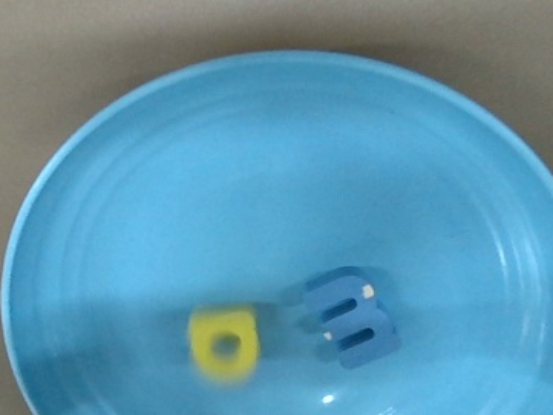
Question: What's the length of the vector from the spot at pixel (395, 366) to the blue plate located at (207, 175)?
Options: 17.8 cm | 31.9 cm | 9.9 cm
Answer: 9.9 cm

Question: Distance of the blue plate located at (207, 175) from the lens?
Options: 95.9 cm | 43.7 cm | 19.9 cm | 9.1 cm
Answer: 19.9 cm

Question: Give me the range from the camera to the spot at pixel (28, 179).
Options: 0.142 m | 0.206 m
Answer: 0.206 m

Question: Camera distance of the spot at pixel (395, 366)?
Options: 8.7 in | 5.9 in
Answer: 8.7 in

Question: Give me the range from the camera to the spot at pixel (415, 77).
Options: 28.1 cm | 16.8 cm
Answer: 16.8 cm

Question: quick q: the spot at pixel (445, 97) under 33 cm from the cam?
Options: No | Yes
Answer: Yes

